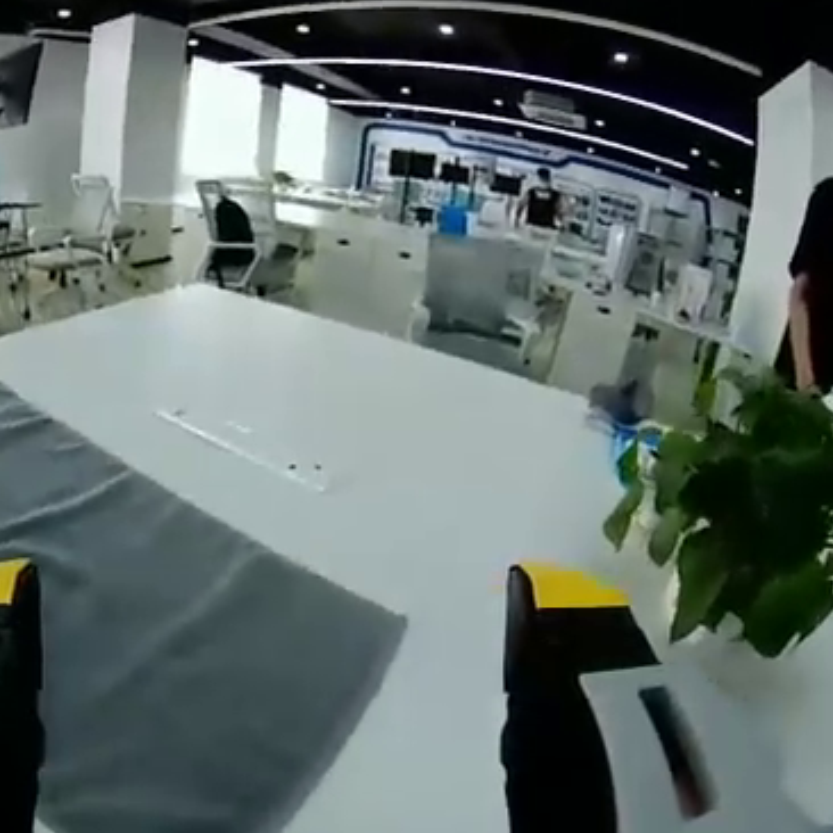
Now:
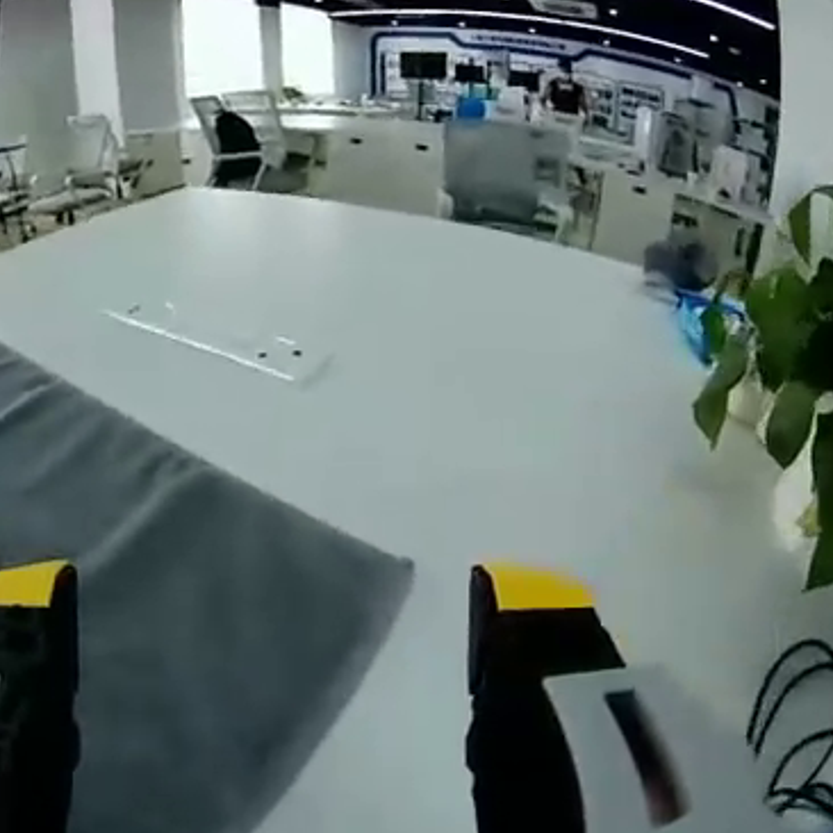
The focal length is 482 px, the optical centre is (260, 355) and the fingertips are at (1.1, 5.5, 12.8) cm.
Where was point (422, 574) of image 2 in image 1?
[413, 629]
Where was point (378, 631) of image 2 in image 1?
[377, 673]
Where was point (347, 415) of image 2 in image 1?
[359, 518]
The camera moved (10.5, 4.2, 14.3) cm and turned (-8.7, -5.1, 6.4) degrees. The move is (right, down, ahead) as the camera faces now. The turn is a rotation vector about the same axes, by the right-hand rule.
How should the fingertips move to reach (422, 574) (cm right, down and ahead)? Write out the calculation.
In image 1: (413, 629)
Lens distortion: too large to triangulate
Depth ≈ 25.1 cm
Right of the camera ≈ 9.5 cm
Down from the camera ≈ 12.9 cm
Offset = (right, down, depth) - fingertips = (9.5, 12.9, 25.1) - (1.1, 5.5, 12.8) = (8.4, 7.4, 12.3) cm
Between the fingers? no
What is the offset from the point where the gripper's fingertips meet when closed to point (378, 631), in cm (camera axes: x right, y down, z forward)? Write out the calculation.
In image 1: (377, 673)
Lens distortion: too large to triangulate
Depth ≈ 22.3 cm
Right of the camera ≈ 6.3 cm
Down from the camera ≈ 14.9 cm
Offset = (right, down, depth) - fingertips = (6.3, 14.9, 22.3) - (1.1, 5.5, 12.8) = (5.2, 9.4, 9.5) cm
Between the fingers? no
